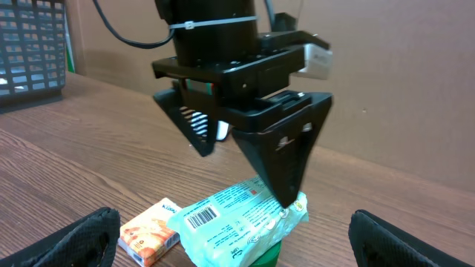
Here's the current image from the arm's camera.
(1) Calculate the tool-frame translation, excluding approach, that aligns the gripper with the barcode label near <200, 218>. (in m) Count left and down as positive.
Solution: (0.028, 0.070)
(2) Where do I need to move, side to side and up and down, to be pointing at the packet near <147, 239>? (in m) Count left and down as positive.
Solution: (0.099, 0.150)
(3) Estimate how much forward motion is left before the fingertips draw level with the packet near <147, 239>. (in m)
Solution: 0.122
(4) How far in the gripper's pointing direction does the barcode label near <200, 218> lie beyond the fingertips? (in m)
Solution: 0.073
